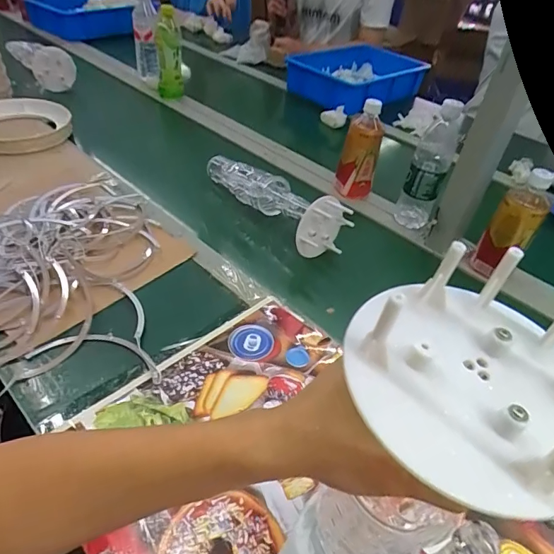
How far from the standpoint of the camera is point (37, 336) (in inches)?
20.72

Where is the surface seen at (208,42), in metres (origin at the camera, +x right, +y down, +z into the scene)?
(-0.301, -1.035, 1.905)

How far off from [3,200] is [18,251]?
1.442 feet

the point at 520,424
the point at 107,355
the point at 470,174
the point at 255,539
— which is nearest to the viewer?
the point at 520,424

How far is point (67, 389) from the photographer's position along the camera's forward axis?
0.497m

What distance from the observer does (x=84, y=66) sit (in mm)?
1232

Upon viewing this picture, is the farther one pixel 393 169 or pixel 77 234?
pixel 393 169

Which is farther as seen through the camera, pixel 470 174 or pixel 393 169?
pixel 393 169

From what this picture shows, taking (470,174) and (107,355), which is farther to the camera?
(470,174)

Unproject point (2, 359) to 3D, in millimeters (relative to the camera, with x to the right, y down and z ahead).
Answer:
(-320, 96, 503)

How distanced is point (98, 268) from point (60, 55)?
0.824 metres

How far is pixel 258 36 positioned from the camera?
154.3 centimetres

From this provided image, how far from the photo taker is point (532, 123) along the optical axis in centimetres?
125.9

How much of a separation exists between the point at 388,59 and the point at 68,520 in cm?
159.9

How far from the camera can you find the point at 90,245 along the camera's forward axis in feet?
2.136

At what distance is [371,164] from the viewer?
2.794ft

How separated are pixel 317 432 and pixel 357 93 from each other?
1130 mm

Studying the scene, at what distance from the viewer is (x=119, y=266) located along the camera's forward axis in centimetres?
64.1

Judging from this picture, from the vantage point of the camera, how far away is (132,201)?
0.774 metres

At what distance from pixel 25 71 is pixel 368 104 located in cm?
107.3

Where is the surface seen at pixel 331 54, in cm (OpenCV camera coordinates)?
(18.1, -73.5, 142.1)

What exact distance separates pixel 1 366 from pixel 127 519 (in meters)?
0.339

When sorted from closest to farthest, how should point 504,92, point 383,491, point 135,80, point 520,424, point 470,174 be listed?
point 520,424 < point 383,491 < point 504,92 < point 470,174 < point 135,80
